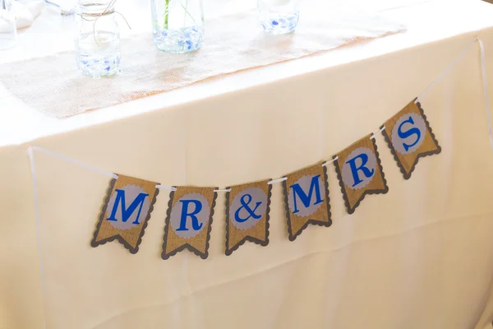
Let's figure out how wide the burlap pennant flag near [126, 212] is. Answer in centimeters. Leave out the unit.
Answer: 9
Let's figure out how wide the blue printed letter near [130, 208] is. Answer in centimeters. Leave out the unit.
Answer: 8
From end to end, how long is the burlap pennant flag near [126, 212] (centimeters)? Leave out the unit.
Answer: 16
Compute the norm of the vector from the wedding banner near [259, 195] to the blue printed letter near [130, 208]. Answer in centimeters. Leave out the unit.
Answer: 30
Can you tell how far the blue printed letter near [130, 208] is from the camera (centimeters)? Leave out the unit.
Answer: 197
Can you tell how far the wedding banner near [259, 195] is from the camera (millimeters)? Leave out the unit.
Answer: 2128
